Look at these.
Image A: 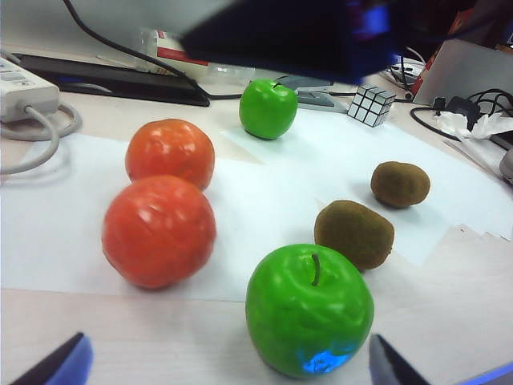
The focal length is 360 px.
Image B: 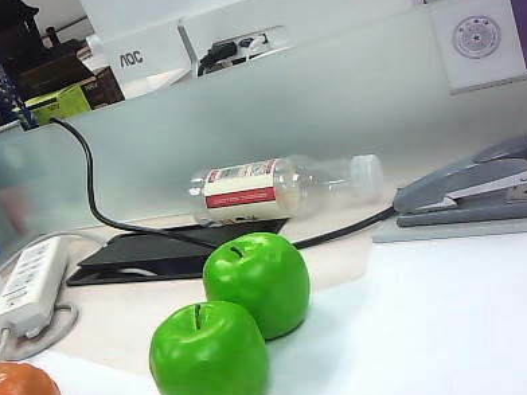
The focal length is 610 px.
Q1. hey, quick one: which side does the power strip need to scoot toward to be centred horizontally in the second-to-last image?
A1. right

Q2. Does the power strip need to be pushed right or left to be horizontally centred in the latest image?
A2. right

